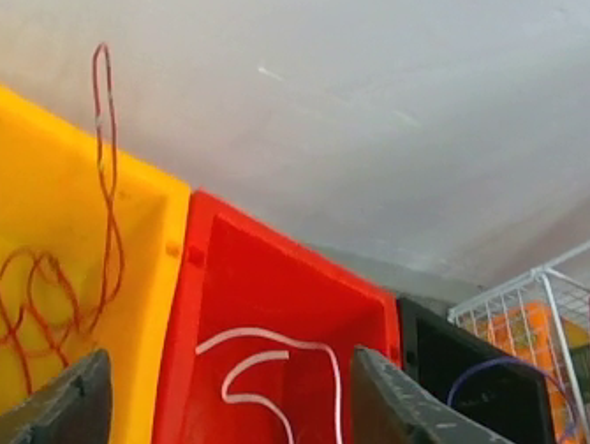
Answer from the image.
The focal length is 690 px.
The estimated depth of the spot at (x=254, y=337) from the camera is 35.5 centimetres.
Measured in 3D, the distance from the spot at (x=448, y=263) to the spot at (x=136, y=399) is 35.7 centimetres.
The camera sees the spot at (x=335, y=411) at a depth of 32.4 centimetres.
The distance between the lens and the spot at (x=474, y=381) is 38.4 centimetres.
